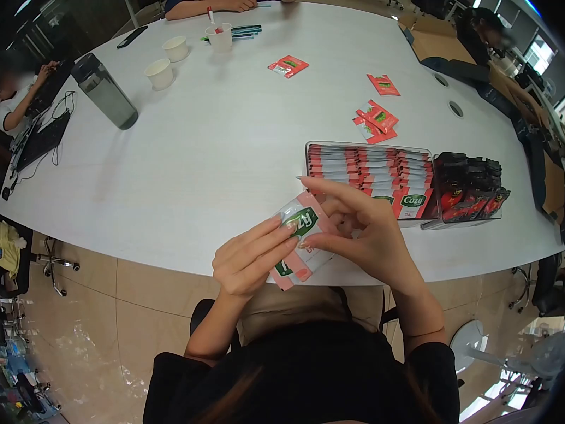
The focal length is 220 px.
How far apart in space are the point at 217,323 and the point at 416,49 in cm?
94.6

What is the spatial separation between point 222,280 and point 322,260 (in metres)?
0.106

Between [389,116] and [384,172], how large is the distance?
18.7 cm

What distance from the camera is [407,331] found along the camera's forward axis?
282 millimetres

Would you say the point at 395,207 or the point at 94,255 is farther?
the point at 94,255

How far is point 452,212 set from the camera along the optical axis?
0.925 ft

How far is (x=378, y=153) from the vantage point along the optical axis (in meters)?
0.275

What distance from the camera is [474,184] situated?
259mm

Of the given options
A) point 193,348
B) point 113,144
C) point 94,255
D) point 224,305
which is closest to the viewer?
point 224,305

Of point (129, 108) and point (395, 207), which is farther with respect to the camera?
point (129, 108)

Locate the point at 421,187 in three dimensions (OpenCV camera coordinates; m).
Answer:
(0.211, -0.037, 0.278)

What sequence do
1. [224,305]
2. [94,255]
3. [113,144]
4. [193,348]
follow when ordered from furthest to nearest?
1. [94,255]
2. [113,144]
3. [193,348]
4. [224,305]

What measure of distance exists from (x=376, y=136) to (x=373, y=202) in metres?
0.249

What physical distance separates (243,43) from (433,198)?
0.585 meters

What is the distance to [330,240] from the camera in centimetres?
20.2

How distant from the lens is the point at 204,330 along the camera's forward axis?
0.296m

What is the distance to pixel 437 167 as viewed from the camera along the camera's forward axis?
10.44 inches

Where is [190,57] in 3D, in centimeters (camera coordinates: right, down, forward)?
(-24.7, -43.0, 44.6)

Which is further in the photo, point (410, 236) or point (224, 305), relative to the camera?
point (410, 236)

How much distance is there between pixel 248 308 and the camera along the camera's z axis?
0.483 metres

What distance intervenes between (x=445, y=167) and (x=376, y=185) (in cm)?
12.4

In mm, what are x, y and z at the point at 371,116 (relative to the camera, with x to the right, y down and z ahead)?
(178, -186, 374)

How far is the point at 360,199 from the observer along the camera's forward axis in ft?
0.603
